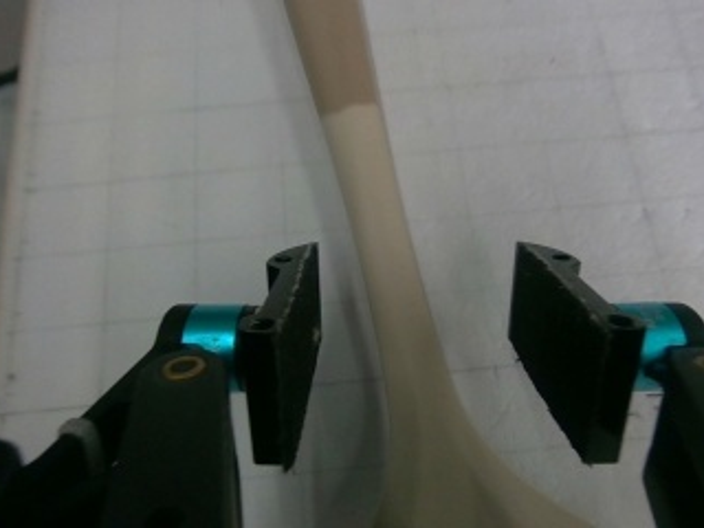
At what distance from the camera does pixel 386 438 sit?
0.365 ft

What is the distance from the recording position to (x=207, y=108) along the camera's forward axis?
0.14m

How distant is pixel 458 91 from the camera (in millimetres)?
135

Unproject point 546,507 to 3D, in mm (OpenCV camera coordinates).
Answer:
(44, 55, 106)

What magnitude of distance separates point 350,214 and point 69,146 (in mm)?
81

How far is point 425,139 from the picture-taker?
0.13m

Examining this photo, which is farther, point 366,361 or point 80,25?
point 80,25

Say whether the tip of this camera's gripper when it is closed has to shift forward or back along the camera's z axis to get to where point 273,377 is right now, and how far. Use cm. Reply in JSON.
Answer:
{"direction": "back", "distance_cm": 4.2}

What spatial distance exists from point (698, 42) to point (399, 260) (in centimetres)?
11.2

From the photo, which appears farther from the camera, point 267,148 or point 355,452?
point 267,148

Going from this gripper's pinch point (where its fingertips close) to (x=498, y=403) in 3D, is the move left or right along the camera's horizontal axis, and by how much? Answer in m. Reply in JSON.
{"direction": "right", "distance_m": 0.022}

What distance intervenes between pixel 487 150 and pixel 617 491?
0.09 meters

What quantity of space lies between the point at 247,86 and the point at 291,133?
0.02 m

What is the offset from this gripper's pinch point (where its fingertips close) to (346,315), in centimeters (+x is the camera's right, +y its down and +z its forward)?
(-1.4, 0.6, 0.7)

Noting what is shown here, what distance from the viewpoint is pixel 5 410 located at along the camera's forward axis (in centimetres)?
11.6

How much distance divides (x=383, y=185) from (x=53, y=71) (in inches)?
4.05

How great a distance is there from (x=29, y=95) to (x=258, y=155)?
0.07 meters

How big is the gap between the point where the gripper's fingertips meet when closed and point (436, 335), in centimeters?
1.5

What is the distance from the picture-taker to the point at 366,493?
0.355 ft

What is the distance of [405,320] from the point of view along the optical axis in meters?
0.12

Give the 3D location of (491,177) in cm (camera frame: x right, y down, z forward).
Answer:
(3.8, -2.3, 12.8)

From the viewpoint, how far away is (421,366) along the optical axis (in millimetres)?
114

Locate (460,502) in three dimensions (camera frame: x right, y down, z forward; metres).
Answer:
(0.021, 0.046, 0.091)

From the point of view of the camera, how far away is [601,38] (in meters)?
0.14
